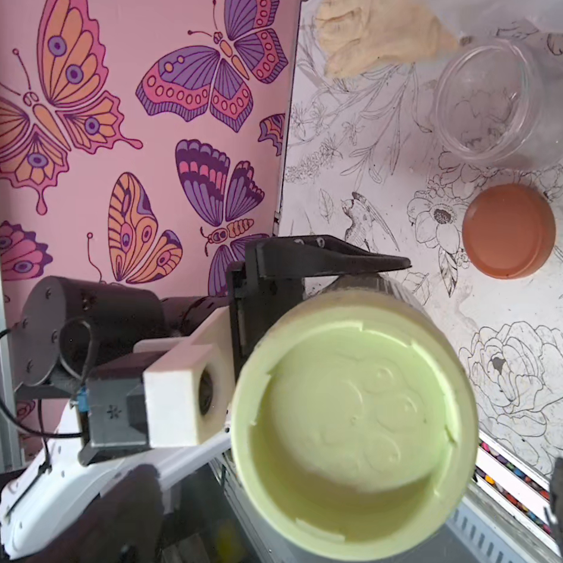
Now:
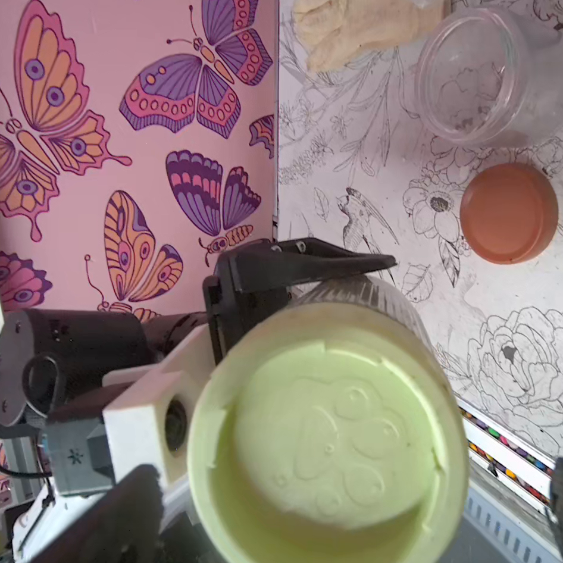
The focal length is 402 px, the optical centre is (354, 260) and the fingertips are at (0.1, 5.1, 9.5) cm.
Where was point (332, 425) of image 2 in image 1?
[359, 398]
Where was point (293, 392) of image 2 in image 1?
[326, 366]
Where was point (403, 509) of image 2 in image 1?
[415, 477]
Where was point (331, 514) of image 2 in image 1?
[351, 477]
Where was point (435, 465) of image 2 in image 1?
[449, 439]
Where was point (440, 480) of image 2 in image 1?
[453, 452]
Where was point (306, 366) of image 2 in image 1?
[341, 344]
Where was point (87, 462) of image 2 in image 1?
[124, 418]
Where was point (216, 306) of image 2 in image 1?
[239, 290]
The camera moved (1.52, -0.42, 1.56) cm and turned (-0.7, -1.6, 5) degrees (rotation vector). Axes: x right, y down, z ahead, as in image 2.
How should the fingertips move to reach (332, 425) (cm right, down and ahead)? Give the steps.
In image 1: (359, 398)
Lens distortion: small
Without the rotation = (359, 398) rotated by (0.7, 1.6, -5) degrees = (382, 391)
Shift in x = 382 - 332 = 50 px
Pixels from centre = 382 - 354 = 28 px
Depth = (focal length × move right - pixels from centre × move ahead) / shift = (402 × 1.52 - 28 × 1.56) / 50 = (611.04 - 43.68) / 50 = 567.36 / 50 = 11.3 cm
Right of the camera ≈ -0.6 cm
Down from the camera ≈ 4.3 cm
Offset = (right, down, depth) - fingertips = (-0.6, 4.3, 11.3) - (0.1, 5.1, 9.5) = (-0.7, -0.8, 1.8) cm
Is that point where the fingertips would close? no
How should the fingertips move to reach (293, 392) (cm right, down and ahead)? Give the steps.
In image 1: (326, 366)
Lens distortion: small
Without the rotation = (326, 366) rotated by (0.7, 1.6, -5) degrees = (346, 362)
Shift in x = 346 - 293 = 53 px
Pixels from centre = 346 - 354 = -8 px
Depth = (focal length × move right - pixels from centre × move ahead) / shift = (402 × 1.52 - (-8) × 1.56) / 53 = (611.04 - (-12.48)) / 53 = 623.52 / 53 = 11.8 cm
Right of the camera ≈ -1.8 cm
Down from the camera ≈ 3.6 cm
Offset = (right, down, depth) - fingertips = (-1.8, 3.6, 11.8) - (0.1, 5.1, 9.5) = (-1.9, -1.5, 2.3) cm
Is that point where the fingertips would close? no
